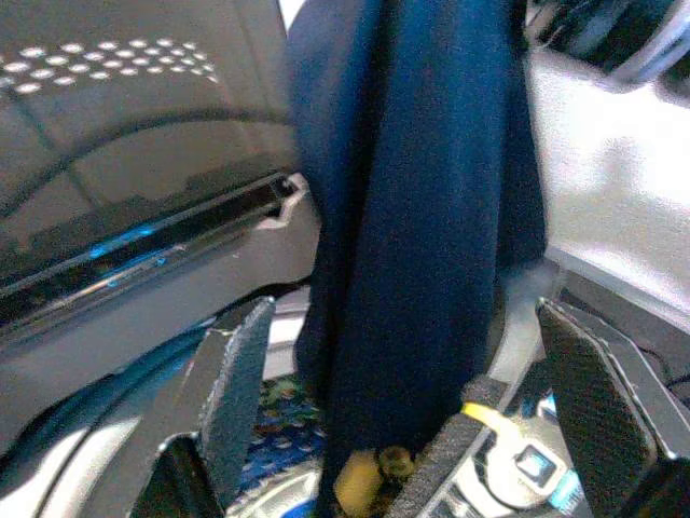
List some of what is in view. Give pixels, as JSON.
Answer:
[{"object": "hanging garment", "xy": [421, 216]}]

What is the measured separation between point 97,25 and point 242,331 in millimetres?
330

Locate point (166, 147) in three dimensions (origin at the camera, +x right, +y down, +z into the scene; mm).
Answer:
(-153, -93, 372)

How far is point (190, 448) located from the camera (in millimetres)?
66

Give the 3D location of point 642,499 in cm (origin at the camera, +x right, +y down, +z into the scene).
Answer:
(4.7, 3.9, 7.1)

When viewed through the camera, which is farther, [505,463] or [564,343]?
[505,463]

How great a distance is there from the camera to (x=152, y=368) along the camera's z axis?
398 mm

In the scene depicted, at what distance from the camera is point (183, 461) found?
0.068 metres

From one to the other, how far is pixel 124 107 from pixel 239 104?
0.316 feet

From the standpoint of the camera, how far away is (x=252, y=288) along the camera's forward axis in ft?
1.378

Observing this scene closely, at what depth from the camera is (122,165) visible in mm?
355

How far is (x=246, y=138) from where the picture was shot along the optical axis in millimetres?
409

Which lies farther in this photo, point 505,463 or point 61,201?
point 61,201

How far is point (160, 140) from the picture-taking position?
0.368 meters

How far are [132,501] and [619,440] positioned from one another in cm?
7.5

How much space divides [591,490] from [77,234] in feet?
1.244

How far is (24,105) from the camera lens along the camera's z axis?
0.304 m

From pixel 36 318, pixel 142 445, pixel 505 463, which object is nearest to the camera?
pixel 142 445
